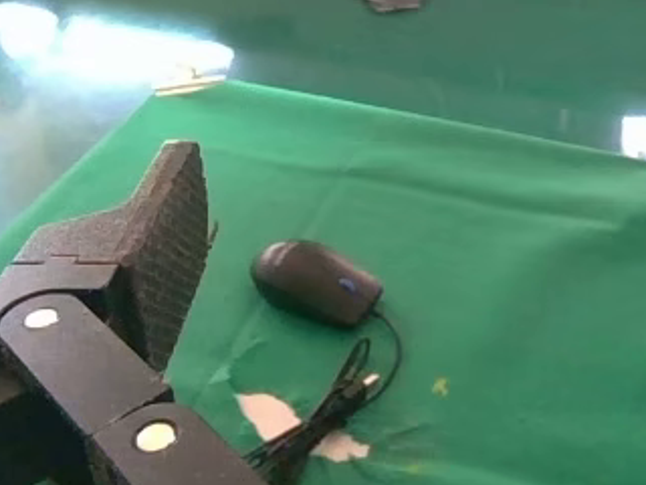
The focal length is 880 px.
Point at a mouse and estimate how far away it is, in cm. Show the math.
Pixel: (313, 281)
Edge pixels: (255, 258), (383, 309)
Apparent size = √((383 − 255)² + (309 − 258)²) = 138 px
Actual size ≈ 10.7 cm
Depth = focal length × actual size / apparent size = 880 × 10.7 / 138 = 68.2 cm
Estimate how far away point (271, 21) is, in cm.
281.2
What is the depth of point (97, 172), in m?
0.819
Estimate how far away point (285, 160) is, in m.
0.847
